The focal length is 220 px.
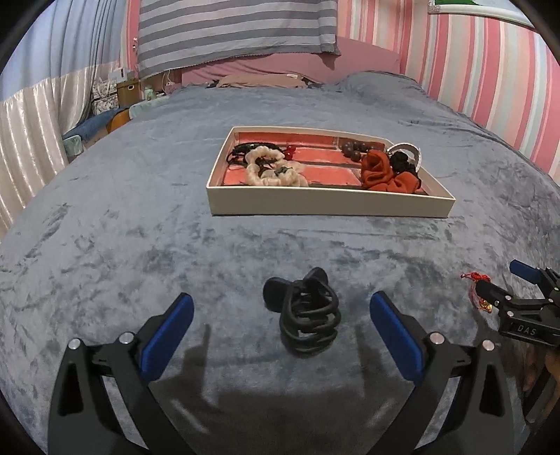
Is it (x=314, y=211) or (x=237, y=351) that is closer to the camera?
(x=237, y=351)

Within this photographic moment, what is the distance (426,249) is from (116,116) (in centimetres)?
209.1

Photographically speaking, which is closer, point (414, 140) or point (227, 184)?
point (227, 184)

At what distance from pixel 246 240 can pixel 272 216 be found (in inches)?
1.69

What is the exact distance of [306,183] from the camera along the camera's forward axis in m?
0.257

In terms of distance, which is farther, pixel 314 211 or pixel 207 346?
pixel 314 211

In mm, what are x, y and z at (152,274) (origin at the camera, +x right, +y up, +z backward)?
(-113, -39, -165)

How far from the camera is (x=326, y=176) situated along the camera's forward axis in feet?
1.001

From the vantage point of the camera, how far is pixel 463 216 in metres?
0.262

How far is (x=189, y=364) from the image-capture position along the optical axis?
115 mm

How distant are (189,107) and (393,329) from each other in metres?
0.929

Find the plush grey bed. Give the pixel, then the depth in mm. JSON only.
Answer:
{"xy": [139, 245], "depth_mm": 188}

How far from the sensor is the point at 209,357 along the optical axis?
0.121 metres

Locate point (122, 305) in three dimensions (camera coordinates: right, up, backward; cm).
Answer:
(-13.3, -6.3, -13.7)

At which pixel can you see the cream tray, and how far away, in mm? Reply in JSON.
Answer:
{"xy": [329, 205], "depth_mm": 225}

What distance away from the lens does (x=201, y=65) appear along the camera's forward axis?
1344 millimetres

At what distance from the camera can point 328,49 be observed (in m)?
1.234

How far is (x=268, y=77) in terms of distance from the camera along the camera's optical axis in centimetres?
137.5

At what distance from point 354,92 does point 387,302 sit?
5.216 ft
